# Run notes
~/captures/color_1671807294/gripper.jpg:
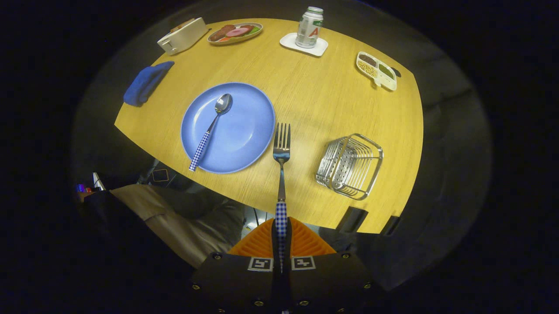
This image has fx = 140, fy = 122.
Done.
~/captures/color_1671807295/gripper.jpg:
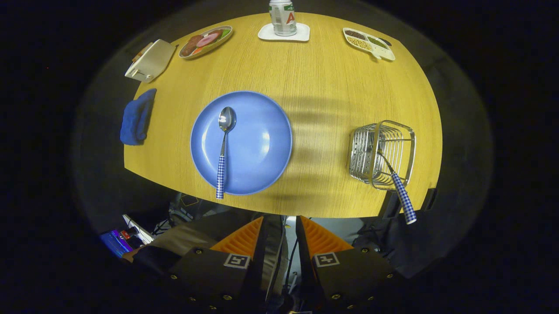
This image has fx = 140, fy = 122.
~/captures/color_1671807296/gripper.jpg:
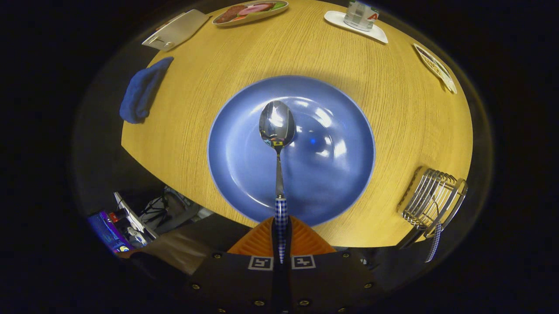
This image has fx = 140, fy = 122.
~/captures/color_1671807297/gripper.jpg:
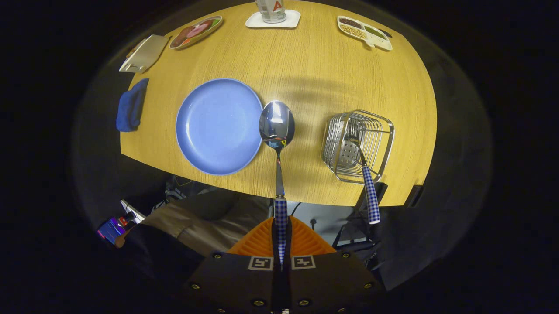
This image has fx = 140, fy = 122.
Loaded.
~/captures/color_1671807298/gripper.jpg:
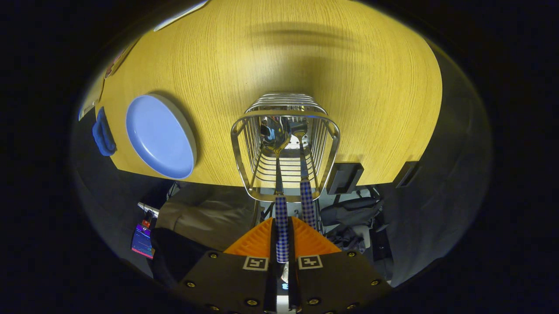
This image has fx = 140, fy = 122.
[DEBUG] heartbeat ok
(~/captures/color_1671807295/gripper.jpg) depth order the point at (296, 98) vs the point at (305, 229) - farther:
the point at (296, 98)
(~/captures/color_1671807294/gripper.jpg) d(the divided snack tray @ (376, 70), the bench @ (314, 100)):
11.6 inches
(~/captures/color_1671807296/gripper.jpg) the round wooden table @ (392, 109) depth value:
5.9 inches
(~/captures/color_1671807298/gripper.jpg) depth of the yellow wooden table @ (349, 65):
5.5 inches
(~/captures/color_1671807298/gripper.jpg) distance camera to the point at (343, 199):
43.8 inches
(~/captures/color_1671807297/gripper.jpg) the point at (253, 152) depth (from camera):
9.8 inches
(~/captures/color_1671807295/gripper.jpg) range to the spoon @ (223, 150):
9.8 inches
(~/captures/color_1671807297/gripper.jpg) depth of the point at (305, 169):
11.0 inches
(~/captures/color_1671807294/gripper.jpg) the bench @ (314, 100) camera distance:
11.4 inches
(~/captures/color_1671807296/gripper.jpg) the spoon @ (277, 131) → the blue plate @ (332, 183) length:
3.9 inches
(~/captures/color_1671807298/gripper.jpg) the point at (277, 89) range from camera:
6.9 inches
